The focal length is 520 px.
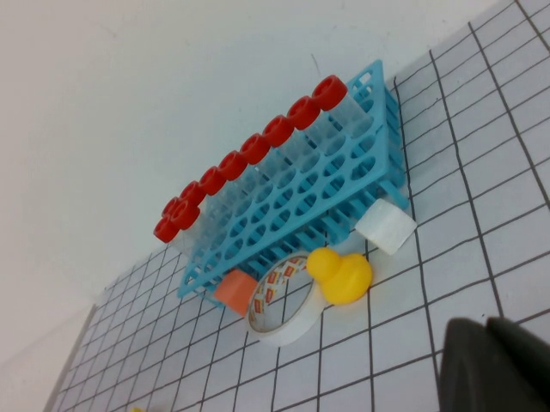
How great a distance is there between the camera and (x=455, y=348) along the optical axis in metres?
0.10

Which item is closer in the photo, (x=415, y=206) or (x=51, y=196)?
(x=415, y=206)

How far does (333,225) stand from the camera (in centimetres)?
44.6

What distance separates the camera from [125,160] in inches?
27.53

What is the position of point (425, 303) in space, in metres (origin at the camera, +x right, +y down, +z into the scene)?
(0.104, 0.060, 0.346)

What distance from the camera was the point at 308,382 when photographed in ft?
1.24

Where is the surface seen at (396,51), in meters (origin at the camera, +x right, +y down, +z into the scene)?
(0.140, -0.179, 0.572)

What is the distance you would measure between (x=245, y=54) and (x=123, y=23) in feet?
0.46

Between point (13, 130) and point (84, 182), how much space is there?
11.0cm

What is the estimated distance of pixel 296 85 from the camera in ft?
2.00

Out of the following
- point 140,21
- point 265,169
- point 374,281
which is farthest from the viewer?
point 140,21

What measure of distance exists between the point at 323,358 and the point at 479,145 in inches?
8.09

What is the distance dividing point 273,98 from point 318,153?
164 mm

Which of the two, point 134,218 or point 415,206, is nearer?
point 415,206

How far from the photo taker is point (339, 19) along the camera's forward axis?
558 millimetres

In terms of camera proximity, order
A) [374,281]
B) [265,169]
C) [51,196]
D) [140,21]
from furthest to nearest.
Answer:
1. [51,196]
2. [140,21]
3. [265,169]
4. [374,281]

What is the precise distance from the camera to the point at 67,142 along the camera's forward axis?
0.69 meters

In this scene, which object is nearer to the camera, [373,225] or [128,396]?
[373,225]

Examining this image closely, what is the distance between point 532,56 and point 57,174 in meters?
0.59

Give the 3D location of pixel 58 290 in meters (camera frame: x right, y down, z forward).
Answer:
(-0.353, 0.130, 0.877)

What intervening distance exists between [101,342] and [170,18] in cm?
42.8

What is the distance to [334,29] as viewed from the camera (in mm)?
565

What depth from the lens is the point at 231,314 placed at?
51.1cm
